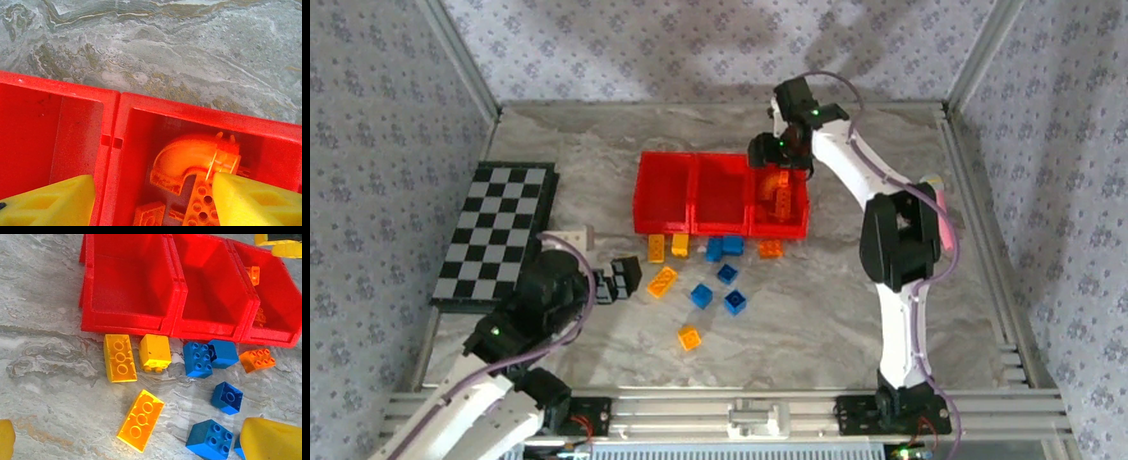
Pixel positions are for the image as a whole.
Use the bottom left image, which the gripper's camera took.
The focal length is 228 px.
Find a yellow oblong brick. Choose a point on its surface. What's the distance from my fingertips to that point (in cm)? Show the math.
Where the fingertips would meet: pixel (126, 432), depth ≈ 9.3 cm
Yellow oblong brick: pixel (140, 420), depth ≈ 25.7 cm
Ahead = object depth - fingertip depth = 25.7 - 9.3 = 16.4 cm
Right of the fingertips ≈ 1.9 cm
Down from the fingertips ≈ 4.8 cm
Total distance = √(ahead² + right² + down²) = √(16.4² + 1.9² + 4.8²) = 17.2 cm
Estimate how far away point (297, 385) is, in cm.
38.6
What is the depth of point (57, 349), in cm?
28.6
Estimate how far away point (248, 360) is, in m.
0.357
